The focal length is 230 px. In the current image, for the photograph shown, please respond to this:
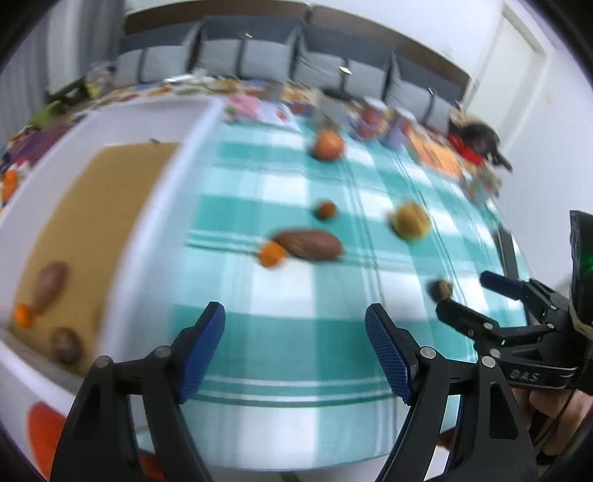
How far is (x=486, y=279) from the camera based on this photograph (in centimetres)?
16.9

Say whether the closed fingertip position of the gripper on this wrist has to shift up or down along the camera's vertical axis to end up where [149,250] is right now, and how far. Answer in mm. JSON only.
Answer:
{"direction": "up", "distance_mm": 31}

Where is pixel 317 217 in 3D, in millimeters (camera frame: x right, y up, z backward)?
(36, 42, -342)

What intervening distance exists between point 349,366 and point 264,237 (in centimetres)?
19.2

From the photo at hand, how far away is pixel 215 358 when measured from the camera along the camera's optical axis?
0.200 m

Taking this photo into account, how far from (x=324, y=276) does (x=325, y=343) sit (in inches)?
3.37

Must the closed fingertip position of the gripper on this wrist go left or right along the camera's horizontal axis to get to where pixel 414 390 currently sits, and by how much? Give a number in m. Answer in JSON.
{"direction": "right", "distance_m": 0.041}

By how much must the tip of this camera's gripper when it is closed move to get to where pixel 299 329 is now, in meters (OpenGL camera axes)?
(0.007, -0.056, -0.106)

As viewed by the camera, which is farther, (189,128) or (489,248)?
(489,248)

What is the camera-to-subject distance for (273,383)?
0.643 ft

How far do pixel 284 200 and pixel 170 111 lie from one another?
0.967ft

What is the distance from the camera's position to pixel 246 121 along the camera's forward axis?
0.483 meters

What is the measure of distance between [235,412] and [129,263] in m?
0.163

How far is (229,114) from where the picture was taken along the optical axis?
461 millimetres

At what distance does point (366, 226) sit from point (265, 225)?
0.161m

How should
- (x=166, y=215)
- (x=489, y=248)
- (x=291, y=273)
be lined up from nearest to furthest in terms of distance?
(x=166, y=215) < (x=291, y=273) < (x=489, y=248)

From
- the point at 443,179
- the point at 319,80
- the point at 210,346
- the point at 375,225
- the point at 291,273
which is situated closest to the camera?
the point at 210,346

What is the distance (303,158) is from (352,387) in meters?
0.405

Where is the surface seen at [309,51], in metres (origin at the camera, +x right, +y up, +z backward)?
(0.087, 1.083, -0.936)

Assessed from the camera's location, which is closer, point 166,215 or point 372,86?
point 166,215

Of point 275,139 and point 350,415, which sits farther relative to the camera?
point 275,139

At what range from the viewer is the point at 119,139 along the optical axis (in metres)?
0.358

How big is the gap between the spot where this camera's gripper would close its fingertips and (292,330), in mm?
118

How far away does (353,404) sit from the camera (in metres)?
0.193

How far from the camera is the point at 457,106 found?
3.964ft

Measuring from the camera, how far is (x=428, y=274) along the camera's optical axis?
0.321 m

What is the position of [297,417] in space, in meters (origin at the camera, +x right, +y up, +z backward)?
(0.004, -0.168, -0.178)
